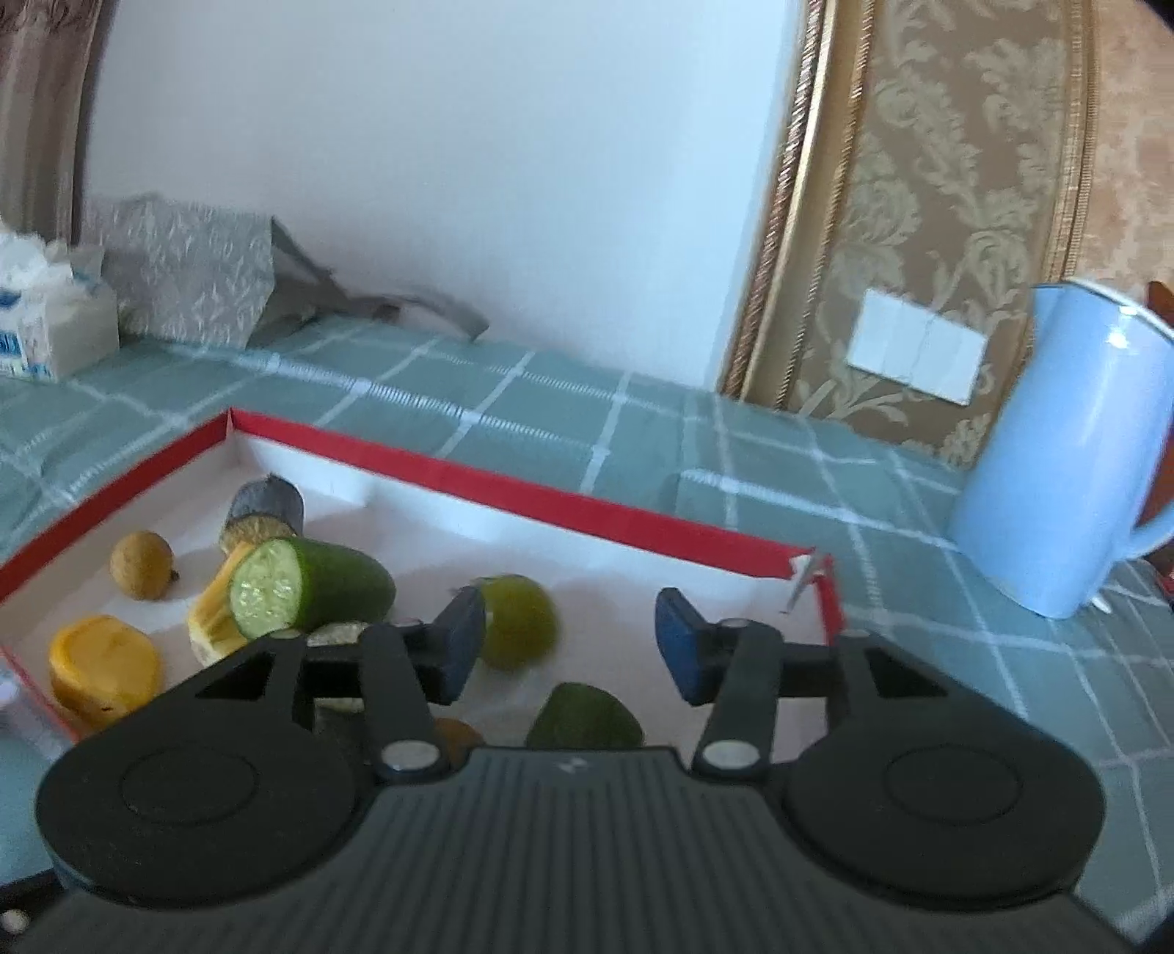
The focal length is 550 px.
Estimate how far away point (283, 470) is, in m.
0.264
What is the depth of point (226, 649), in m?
0.150
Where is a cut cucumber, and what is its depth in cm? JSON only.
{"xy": [291, 584], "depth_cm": 14.2}
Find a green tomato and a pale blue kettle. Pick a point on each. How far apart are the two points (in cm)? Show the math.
Green tomato: at (519, 610), depth ≈ 18.9 cm
Pale blue kettle: at (1012, 505), depth ≈ 29.6 cm
Offset across the image ≈ 33.6 cm
Depth offset = 29.6 − 18.9 = 10.7 cm
Straight-line distance = √(offset across the image² + depth offset²) = √(33.6² + 10.7²) = 35.3 cm
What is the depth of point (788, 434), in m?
0.468
